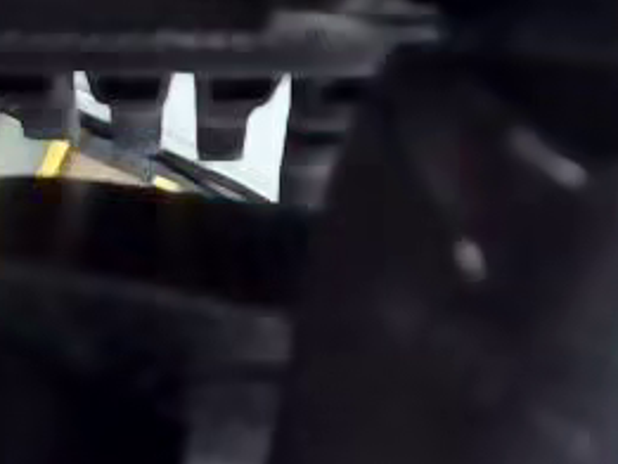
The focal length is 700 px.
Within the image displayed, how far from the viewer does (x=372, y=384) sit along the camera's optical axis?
5.4 cm

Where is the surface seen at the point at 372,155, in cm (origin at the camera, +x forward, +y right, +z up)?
(5.3, 0.5, 0.5)

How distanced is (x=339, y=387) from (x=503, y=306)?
15 millimetres

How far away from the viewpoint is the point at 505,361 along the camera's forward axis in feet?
0.157

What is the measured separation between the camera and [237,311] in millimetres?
87

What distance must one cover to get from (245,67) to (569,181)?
3.5 centimetres

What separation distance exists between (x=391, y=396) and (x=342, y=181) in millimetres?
16

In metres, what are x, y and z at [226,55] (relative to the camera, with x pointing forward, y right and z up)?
(0.065, -0.008, 0.016)

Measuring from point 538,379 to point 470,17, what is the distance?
2.6 centimetres

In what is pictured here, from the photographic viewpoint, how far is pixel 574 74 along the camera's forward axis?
0.049 metres

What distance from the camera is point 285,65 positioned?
0.218ft

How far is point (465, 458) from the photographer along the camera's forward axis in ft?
0.165

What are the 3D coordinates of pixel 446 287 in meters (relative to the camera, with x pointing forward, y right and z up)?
(0.050, 0.009, -0.004)

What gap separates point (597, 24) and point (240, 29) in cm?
2.5

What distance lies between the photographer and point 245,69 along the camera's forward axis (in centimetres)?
7.0

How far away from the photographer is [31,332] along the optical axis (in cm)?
9.3

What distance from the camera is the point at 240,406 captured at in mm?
100
